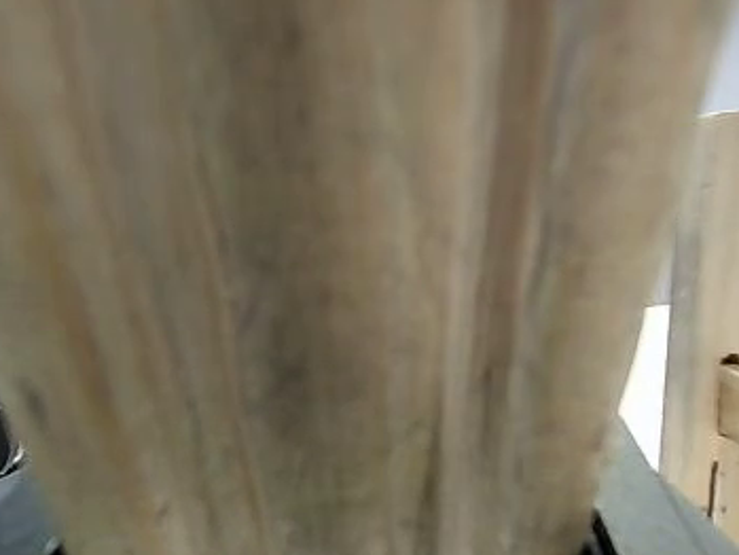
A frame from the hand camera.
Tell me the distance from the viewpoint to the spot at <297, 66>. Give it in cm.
4.2

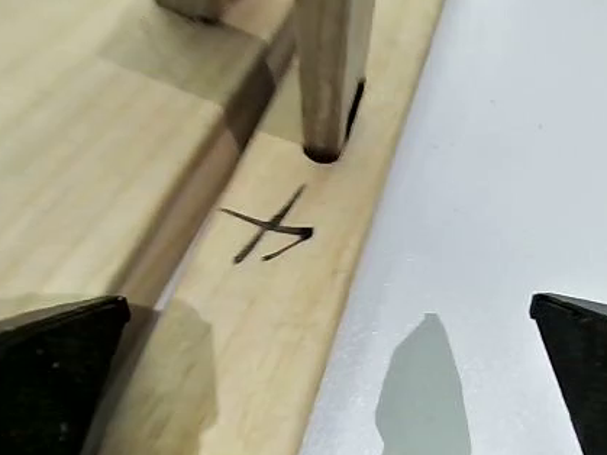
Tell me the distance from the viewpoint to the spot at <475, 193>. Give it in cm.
14.6

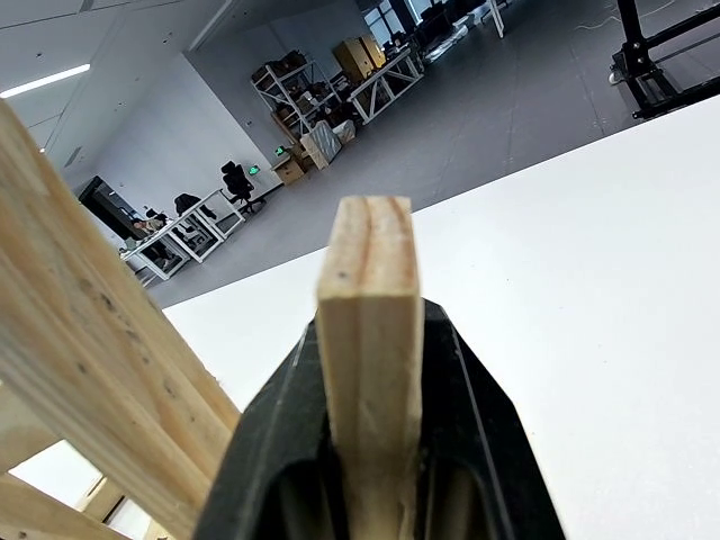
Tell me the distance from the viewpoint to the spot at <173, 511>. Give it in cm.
9.6

